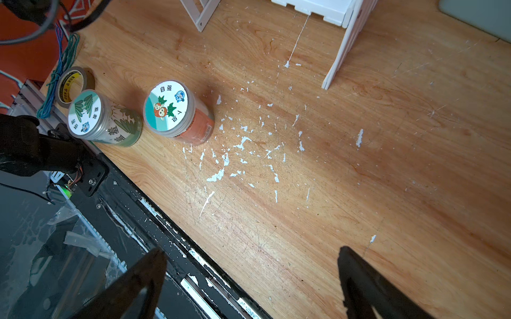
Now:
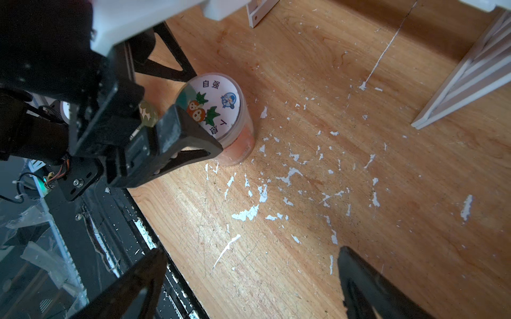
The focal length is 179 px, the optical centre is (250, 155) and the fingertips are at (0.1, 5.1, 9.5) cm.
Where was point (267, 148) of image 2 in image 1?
[224, 126]
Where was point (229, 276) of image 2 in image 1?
[211, 219]
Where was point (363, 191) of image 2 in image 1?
[293, 142]
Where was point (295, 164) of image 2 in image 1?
[245, 133]
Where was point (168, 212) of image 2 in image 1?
[162, 188]
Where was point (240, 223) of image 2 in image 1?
[213, 183]
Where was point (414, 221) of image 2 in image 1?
[326, 155]
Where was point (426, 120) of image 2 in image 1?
[330, 81]
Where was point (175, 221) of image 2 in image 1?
[168, 192]
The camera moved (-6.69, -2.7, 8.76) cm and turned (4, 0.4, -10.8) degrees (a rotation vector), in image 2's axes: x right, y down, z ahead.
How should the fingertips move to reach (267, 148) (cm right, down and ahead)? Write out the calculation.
Same point in image 1: (224, 126)
Lens distortion: small
Without the rotation = (224, 126) rotated by (-4, -0.4, 10.8) degrees = (228, 134)
Shift in x = 228 - 267 = -39 px
Pixels from centre = 228 - 250 = -22 px
Depth = (focal length * move right - pixels from centre * move ahead) / shift = (179 * (-6.69) - (-22) * 8.76) / (-39) = (-1197.51 - (-192.72)) / (-39) = -1004.79 / (-39) = 25.8 cm
Right of the camera = (x - centre x) * depth / focal length = (267 - 250) * 25.8 / 179 = 2.5 cm
Down from the camera = (y - centre y) * depth / focal length = (148 - 155) * 25.8 / 179 = -1.0 cm
From the fingertips = (right, down, depth) - fingertips = (2.5, -1.0, 25.8) - (0.1, 5.1, 9.5) = (2.4, -6.1, 16.3) cm
Between the fingers? no
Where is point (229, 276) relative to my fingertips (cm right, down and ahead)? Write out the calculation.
Same point in image 1: (211, 219)
Lens distortion: small
Without the rotation = (211, 219) rotated by (-4, -0.4, 10.8) degrees = (196, 225)
Shift in y = 225 - 276 = -51 px
Pixels from centre = 225 - 155 = 70 px
Depth = (focal length * move down - pixels from centre * move ahead) / shift = (179 * (-2.7) - 70 * 8.76) / (-51) = (-483.3 - 613.2) / (-51) = -1096.5 / (-51) = 21.5 cm
Right of the camera ≈ -2.4 cm
Down from the camera ≈ 13.5 cm
From the fingertips = (right, down, depth) - fingertips = (-2.4, 13.5, 21.5) - (0.1, 5.1, 9.5) = (-2.5, 8.4, 12.0) cm
Between the fingers? no
